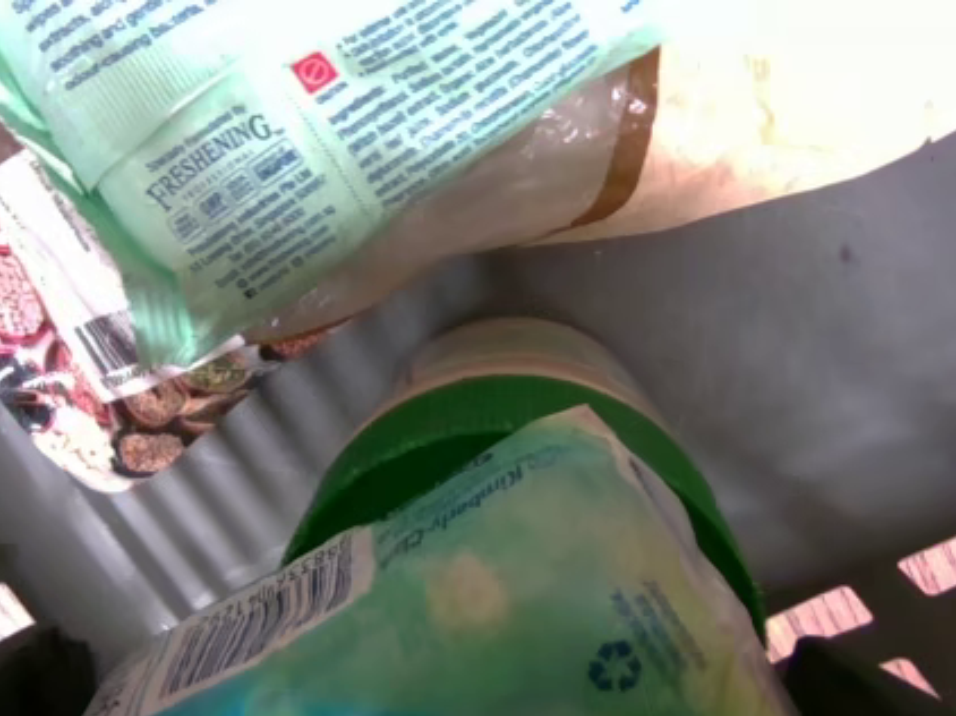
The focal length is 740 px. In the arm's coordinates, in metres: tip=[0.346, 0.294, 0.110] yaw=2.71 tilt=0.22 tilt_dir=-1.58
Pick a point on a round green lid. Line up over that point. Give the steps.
Round green lid: pixel (449, 422)
Going straight down, the gripper lands at: (458, 456)
Offset right in the picture: about 0.002 m
Offset up in the picture: about 0.031 m
Picture right, in the arm's axes = (cos(yaw), sin(yaw)) = (cos(2.71), sin(2.71)) = (-0.908, 0.418)
Picture up, in the arm's axes = (-sin(yaw), cos(yaw)) = (-0.418, -0.908)
Move = offset right * picture right + offset up * picture up = 0.002 * (-0.908, 0.418) + 0.031 * (-0.418, -0.908) = (-0.015, -0.027) m
Target = tip + move = (0.346, 0.294) + (-0.015, -0.027) = (0.331, 0.267) m
Length of the move = sqrt((-0.015)^2 + (-0.027)^2) = 0.031 m
Already lined up (within 0.02 m)? 0.031 >= 0.02, so no
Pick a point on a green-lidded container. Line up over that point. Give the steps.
Green-lidded container: pixel (513, 370)
Going straight down, the gripper lands at: (458, 456)
Offset right in the picture: about 0.011 m
Offset up in the picture: about 0.034 m
Picture right, in the arm's axes = (cos(yaw), sin(yaw)) = (cos(2.71), sin(2.71)) = (-0.908, 0.418)
Picture up, in the arm's axes = (-sin(yaw), cos(yaw)) = (-0.418, -0.908)
Move = offset right * picture right + offset up * picture up = 0.011 * (-0.908, 0.418) + 0.034 * (-0.418, -0.908) = (-0.024, -0.026) m
Target = tip + move = (0.346, 0.294) + (-0.024, -0.026) = (0.322, 0.268) m
Length of the move = sqrt((-0.024)^2 + (-0.026)^2) = 0.035 m
Already lined up (within 0.02 m)? 0.035 >= 0.02, so no
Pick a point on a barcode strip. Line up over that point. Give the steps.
Barcode strip: pixel (293, 601)
Going straight down, the gripper lands at: (458, 456)
Offset right in the picture: about -0.013 m
Offset up in the picture: about 0.016 m (as if seen from straight overhead; perspective puts the point's pixel below the landing spot)
Picture right, in the arm's axes = (cos(yaw), sin(yaw)) = (cos(2.71), sin(2.71)) = (-0.908, 0.418)
Picture up, in the arm's axes = (-sin(yaw), cos(yaw)) = (-0.418, -0.908)
Move = offset right * picture right + offset up * picture up = -0.013 * (-0.908, 0.418) + 0.016 * (-0.418, -0.908) = (0.005, -0.020) m
Target = tip + move = (0.346, 0.294) + (0.005, -0.020) = (0.351, 0.274) m
Length of the move = sqrt(0.005^2 + (-0.020)^2) = 0.021 m
Already lined up (within 0.02 m)? 0.021 >= 0.02, so no
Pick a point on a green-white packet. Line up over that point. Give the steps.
Green-white packet: pixel (257, 121)
Going straight down, the gripper lands at: (458, 456)
Offset right in the picture: about -0.028 m
Offset up in the picture: about 0.070 m
Picture right, in the arm's axes = (cos(yaw), sin(yaw)) = (cos(2.71), sin(2.71)) = (-0.908, 0.418)
Picture up, in the arm's axes = (-sin(yaw), cos(yaw)) = (-0.418, -0.908)
Move = offset right * picture right + offset up * picture up = -0.028 * (-0.908, 0.418) + 0.070 * (-0.418, -0.908) = (-0.004, -0.075) m
Target = tip + move = (0.346, 0.294) + (-0.004, -0.075) = (0.342, 0.219) m
Length of the move = sqrt((-0.004)^2 + (-0.075)^2) = 0.075 m
Already lined up (within 0.02 m)? 0.075 >= 0.02, so no
